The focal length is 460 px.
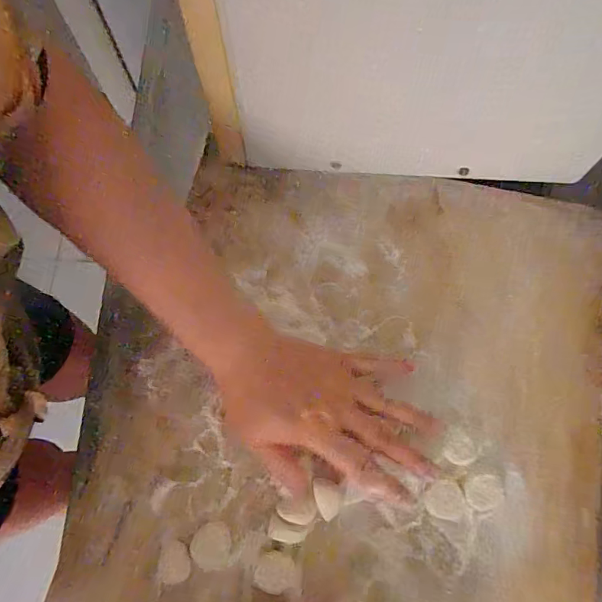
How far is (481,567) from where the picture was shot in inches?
12.88

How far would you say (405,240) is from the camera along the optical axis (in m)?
0.42

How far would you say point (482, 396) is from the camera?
0.37m

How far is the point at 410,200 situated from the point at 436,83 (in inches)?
4.27

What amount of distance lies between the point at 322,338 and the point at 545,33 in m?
0.26

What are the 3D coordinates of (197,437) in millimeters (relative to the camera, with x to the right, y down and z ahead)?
(-83, 110, 361)

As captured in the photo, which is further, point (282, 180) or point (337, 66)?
point (282, 180)

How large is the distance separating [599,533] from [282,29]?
427 mm

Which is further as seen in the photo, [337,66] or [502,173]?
[502,173]

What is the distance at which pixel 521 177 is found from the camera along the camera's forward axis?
42.5 centimetres

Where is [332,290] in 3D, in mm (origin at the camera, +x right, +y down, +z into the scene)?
(27, -9, 401)

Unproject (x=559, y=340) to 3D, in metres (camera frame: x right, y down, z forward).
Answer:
(0.224, 0.034, 0.392)

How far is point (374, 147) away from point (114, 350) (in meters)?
0.28

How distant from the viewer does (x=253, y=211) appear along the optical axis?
16.35 inches

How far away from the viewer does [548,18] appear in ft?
0.97

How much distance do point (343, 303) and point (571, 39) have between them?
0.24m

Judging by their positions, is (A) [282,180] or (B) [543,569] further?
(A) [282,180]

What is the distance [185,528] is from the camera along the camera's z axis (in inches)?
13.53

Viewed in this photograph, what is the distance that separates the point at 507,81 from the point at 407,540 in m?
0.35

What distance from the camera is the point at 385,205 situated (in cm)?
42.8

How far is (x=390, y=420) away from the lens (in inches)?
13.14
